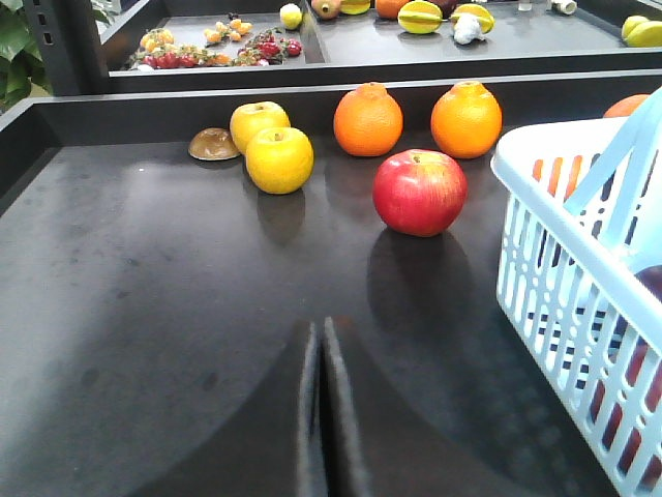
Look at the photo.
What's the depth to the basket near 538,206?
32.1 centimetres
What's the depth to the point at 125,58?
121.8 centimetres
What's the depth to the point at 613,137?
34.1 centimetres
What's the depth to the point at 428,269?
49.1 centimetres
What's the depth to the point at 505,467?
32.6 centimetres
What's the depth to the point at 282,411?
7.9 centimetres
